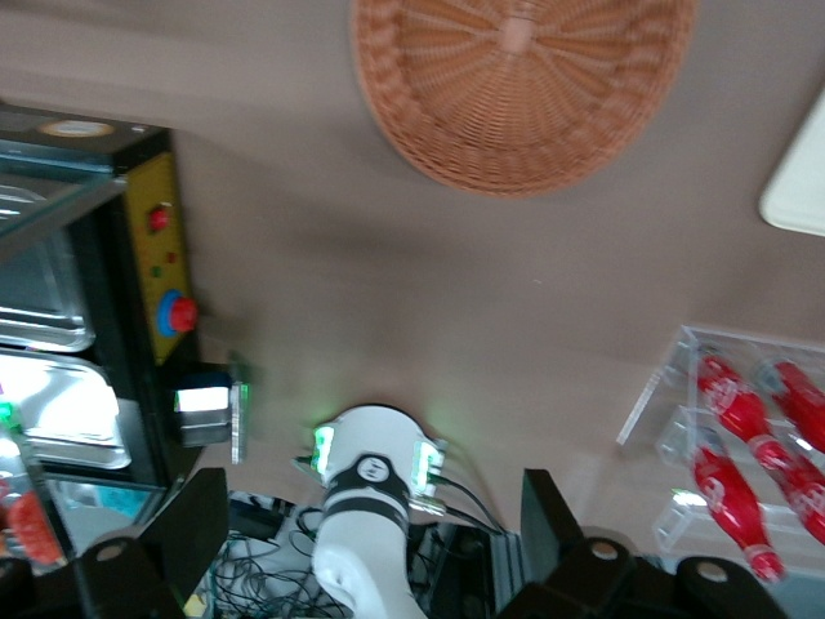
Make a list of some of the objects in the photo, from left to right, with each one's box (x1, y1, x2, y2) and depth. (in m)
silver metal tray: [0, 351, 130, 469], 0.646 m
silver metal tray: [0, 231, 94, 352], 0.566 m
round wicker basket: [353, 0, 696, 196], 0.500 m
clear acrylic rack: [617, 326, 825, 578], 0.733 m
red soda bottle: [692, 426, 785, 582], 0.536 m
red soda bottle: [697, 348, 784, 468], 0.556 m
red soda bottle: [757, 360, 825, 453], 0.615 m

